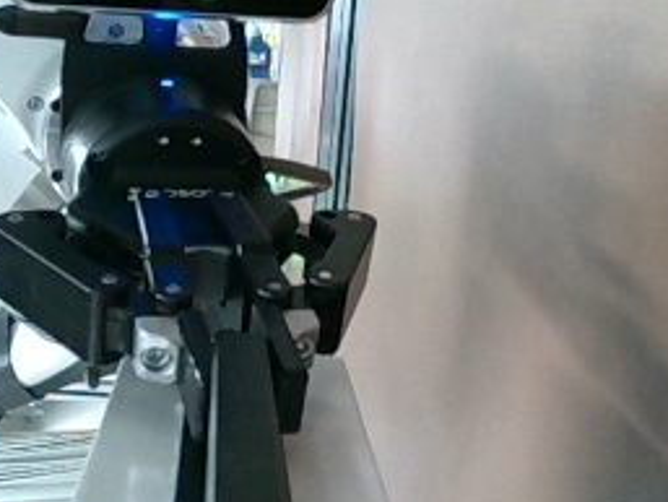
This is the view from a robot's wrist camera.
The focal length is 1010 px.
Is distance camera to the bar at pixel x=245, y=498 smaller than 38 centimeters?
yes
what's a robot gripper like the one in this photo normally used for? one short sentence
it's used for grasping and holding objects.
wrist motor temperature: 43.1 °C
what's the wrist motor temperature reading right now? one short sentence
the wrist motor temperature is 43.1 °C.
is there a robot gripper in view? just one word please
yes
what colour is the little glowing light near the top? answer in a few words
bright blue
